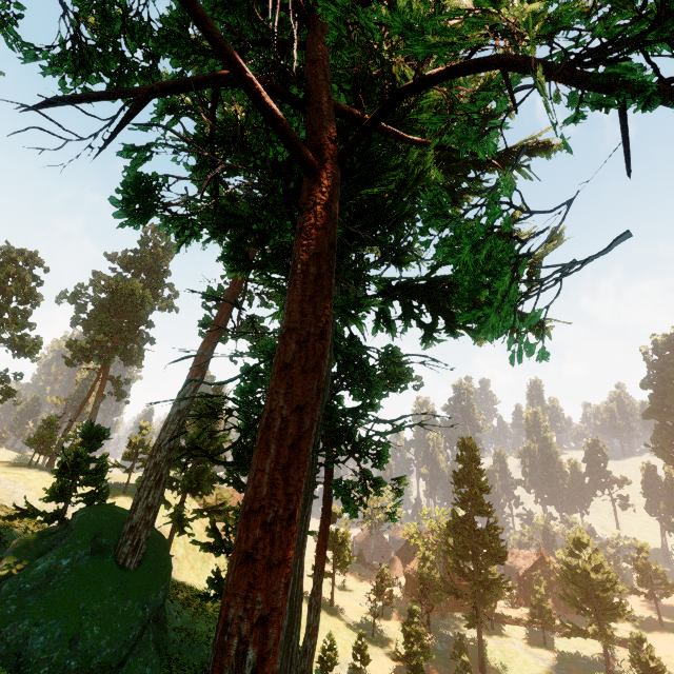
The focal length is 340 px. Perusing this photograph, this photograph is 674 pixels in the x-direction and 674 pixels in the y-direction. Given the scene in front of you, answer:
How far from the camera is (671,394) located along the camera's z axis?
250 feet

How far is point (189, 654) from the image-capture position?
21.3 m

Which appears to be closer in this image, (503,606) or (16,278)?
(16,278)

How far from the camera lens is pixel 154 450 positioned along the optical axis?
22.1 m

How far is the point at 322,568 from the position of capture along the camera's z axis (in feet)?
59.5

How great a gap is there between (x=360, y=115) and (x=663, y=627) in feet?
273

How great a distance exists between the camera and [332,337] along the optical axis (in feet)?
48.2

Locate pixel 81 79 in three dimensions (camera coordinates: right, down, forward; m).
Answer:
(-3.48, -3.51, 4.59)

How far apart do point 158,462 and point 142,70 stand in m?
22.4

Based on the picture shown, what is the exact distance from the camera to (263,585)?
2.32 m

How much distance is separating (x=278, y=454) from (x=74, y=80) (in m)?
5.78

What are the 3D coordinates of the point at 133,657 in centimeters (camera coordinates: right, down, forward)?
(-977, 1537, 1616)

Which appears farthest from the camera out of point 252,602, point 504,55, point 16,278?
point 16,278

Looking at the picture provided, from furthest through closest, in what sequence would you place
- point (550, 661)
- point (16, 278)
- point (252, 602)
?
point (550, 661) → point (16, 278) → point (252, 602)

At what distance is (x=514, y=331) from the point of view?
16.9 meters

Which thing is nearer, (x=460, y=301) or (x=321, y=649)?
(x=460, y=301)

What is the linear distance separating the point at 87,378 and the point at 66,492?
233 feet

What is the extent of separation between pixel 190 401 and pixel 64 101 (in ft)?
74.8

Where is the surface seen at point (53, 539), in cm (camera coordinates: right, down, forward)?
(-1617, 1155, 1920)

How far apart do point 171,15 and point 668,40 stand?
639cm

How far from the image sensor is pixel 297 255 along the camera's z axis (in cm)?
324

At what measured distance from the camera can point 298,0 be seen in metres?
4.56
